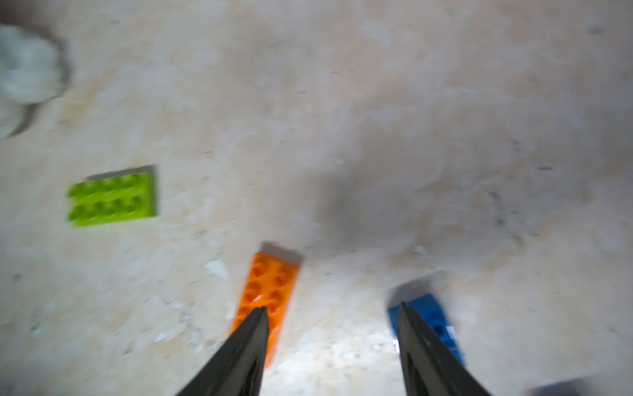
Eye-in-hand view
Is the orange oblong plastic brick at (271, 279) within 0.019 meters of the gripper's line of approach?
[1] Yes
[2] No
2
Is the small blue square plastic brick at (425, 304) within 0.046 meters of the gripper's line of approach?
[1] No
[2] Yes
1
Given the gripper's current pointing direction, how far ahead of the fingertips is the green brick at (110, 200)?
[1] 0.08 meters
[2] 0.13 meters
1
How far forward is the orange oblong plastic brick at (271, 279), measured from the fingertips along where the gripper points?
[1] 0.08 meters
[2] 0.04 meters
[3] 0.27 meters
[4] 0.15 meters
2
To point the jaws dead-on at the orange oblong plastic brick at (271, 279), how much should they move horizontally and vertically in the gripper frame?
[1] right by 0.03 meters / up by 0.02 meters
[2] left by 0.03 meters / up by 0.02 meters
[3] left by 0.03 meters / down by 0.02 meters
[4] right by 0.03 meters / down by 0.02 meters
3
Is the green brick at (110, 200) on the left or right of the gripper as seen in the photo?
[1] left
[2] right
1
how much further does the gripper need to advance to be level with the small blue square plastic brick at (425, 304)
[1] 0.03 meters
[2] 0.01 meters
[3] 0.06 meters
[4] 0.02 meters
1
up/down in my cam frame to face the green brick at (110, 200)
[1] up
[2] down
1
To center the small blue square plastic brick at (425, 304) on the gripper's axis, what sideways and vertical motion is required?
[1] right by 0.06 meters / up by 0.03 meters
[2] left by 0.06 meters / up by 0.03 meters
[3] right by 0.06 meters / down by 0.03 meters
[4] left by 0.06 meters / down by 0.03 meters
3
